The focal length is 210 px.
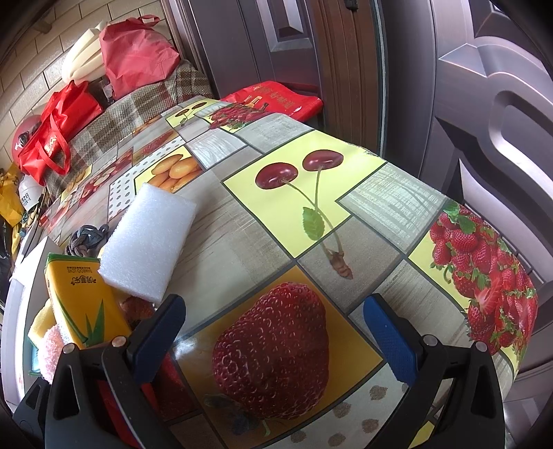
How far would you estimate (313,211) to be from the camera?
0.513 feet

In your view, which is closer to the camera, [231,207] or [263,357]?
[263,357]

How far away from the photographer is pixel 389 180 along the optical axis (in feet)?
0.512

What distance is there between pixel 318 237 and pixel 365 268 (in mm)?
39

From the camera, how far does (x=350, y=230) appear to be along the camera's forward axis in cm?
13.9

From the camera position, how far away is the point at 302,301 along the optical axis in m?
0.120

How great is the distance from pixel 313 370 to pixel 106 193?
0.396 metres

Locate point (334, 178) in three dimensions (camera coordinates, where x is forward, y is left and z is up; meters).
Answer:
(0.171, -0.051, 0.047)

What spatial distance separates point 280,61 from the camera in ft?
1.707

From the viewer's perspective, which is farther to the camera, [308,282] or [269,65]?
[269,65]

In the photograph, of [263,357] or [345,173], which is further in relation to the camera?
[345,173]

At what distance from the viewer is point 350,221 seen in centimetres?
14.3

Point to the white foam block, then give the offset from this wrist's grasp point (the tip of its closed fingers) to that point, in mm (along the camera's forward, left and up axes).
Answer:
(148, 242), offset (4, 90, 31)

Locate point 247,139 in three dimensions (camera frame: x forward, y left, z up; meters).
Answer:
(0.249, 0.033, 0.120)

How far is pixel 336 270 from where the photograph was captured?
126mm

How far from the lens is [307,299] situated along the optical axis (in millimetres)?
120

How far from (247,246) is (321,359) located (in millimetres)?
91

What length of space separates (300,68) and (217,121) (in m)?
0.375
